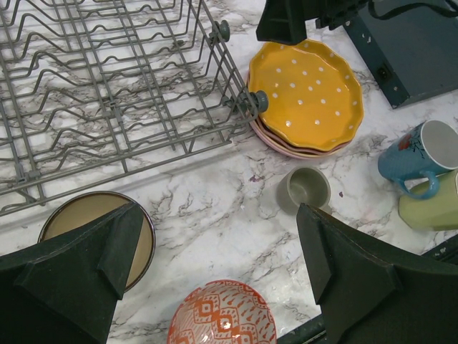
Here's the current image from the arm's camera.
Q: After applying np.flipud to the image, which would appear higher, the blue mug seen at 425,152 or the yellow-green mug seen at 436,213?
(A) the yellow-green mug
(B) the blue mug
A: A
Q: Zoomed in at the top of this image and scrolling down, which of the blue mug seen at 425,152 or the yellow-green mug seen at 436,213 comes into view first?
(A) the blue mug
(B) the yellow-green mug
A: A
